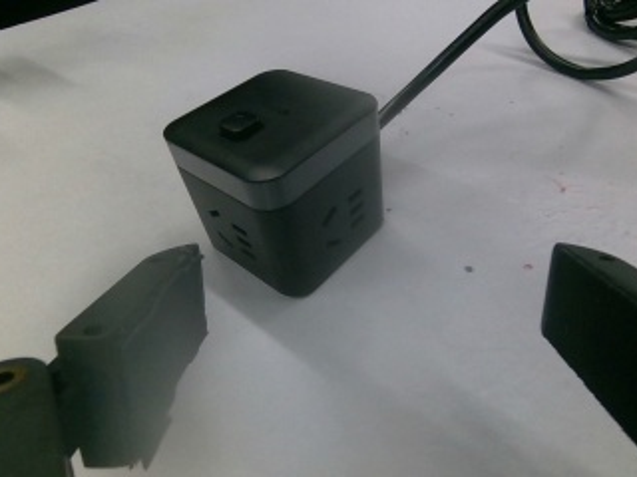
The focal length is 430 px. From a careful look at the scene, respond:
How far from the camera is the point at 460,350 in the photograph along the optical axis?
14.2 cm

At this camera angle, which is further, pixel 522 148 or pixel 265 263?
pixel 522 148

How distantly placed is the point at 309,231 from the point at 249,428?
0.214 ft

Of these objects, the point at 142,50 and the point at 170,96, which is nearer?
the point at 170,96

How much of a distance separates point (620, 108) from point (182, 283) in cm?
24.5

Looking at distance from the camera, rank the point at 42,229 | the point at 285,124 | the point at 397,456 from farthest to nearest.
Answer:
the point at 42,229, the point at 285,124, the point at 397,456

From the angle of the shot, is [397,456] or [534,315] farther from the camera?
[534,315]

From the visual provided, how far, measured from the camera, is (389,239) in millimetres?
182

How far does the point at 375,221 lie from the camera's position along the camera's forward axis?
0.181 meters

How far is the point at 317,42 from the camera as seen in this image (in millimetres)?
339

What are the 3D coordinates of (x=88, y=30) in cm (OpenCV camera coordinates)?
(-23.0, -20.9, 44.0)

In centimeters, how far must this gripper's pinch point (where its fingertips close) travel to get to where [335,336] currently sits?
5.0

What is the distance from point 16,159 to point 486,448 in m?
0.302

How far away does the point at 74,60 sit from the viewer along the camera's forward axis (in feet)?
1.261

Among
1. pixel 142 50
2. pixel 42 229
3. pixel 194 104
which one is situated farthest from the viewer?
pixel 142 50

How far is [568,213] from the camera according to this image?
17.7 centimetres

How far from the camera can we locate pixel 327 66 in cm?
30.6

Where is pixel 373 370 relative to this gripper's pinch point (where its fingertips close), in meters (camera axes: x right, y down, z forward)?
(0.005, 0.037, 0.030)

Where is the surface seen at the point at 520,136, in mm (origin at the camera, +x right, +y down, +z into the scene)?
(104, -53, 218)

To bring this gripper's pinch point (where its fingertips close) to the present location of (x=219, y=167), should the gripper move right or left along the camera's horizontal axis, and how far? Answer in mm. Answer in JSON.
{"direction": "left", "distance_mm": 44}

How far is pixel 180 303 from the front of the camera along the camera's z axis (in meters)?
0.085

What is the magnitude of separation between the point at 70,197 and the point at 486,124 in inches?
8.97

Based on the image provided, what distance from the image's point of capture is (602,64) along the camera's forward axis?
257mm

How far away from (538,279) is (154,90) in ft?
0.938

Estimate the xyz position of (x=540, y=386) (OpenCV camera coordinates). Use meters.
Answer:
(0.068, 0.046, 0.130)

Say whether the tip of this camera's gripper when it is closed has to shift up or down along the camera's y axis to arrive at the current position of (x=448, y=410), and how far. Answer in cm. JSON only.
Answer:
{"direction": "down", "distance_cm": 4.6}

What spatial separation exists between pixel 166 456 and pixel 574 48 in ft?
1.057
